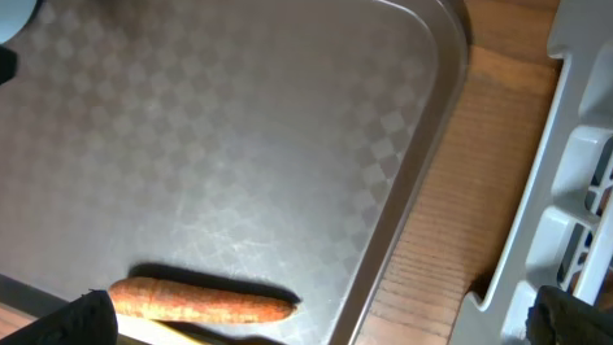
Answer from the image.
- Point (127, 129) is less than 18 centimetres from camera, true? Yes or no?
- no
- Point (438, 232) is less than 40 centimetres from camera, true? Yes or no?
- yes
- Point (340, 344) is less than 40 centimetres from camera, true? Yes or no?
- yes
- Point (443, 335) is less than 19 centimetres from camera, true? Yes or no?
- no
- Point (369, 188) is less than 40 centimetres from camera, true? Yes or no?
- yes
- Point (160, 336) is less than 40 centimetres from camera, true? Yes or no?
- yes
